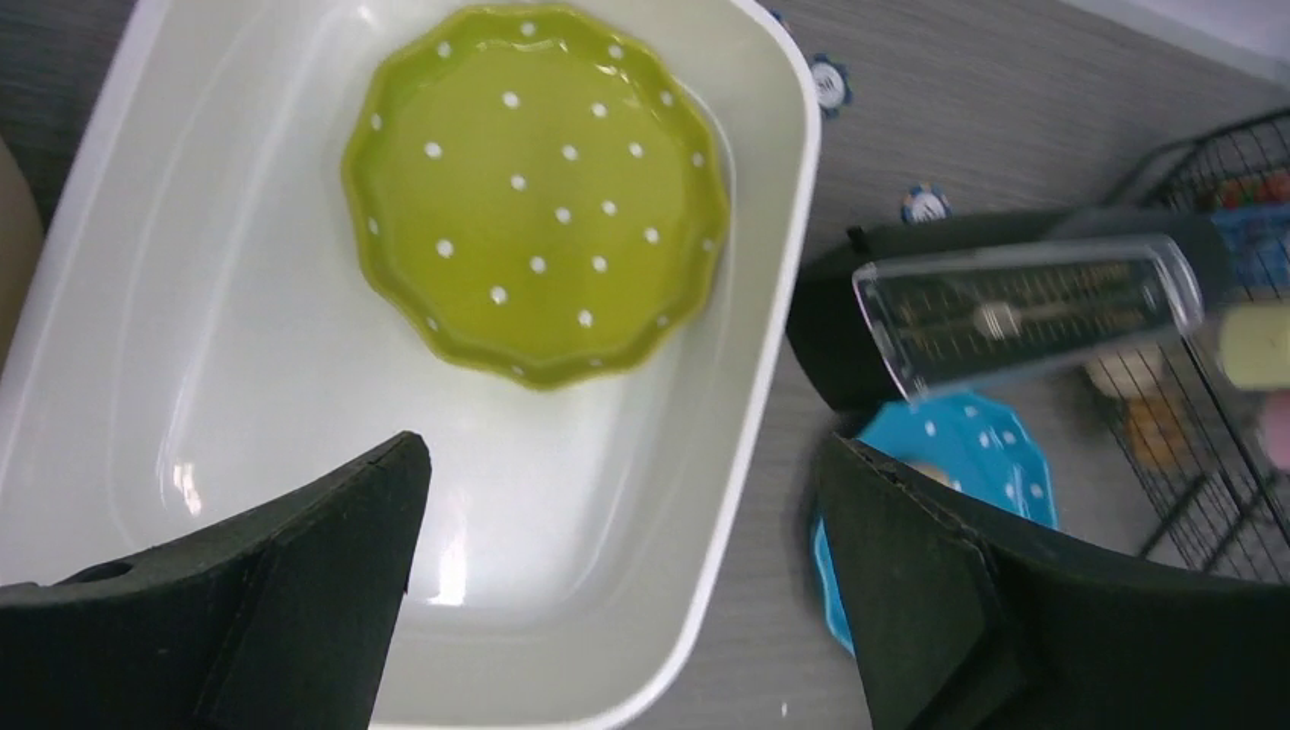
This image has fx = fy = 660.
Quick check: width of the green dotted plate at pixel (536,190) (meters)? 0.192 meters.
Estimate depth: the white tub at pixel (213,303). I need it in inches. 11.8 inches.
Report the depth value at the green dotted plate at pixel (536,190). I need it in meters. 0.344 meters.
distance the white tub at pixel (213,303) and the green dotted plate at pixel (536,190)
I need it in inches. 6.4 inches.
